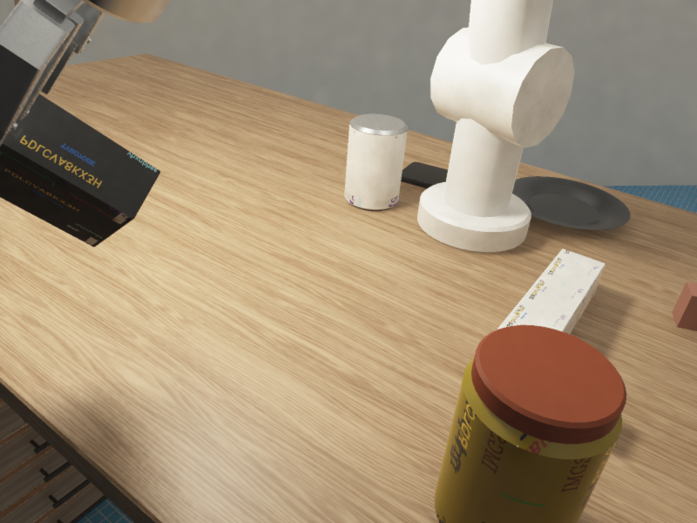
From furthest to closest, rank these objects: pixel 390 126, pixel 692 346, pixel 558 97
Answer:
pixel 390 126
pixel 558 97
pixel 692 346

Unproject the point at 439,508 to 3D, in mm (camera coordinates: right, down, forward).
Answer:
(58, 156, 352)

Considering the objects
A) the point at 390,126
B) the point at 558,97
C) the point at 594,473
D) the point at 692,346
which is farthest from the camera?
the point at 390,126

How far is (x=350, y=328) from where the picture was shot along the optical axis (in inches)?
20.67

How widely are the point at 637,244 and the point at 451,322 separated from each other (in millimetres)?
325

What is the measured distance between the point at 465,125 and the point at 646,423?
353mm

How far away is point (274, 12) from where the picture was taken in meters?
2.539

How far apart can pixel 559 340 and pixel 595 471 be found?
0.071 m

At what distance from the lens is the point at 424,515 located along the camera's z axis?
365 millimetres

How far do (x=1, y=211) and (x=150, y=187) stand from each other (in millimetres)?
433

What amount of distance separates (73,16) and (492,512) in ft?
1.082

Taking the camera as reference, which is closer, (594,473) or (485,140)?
(594,473)

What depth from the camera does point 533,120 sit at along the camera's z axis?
594 millimetres

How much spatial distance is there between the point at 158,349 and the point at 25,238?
258mm

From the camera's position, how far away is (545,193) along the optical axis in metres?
0.817

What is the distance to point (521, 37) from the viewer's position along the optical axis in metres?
0.554

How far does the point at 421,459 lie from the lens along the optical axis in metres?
0.402

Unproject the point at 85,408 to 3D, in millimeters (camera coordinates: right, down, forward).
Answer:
(-198, 111, 421)

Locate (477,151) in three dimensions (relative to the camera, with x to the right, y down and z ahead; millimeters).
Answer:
(145, -124, 629)

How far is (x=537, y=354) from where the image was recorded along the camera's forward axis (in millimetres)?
308

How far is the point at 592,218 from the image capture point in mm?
757

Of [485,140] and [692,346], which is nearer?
[692,346]
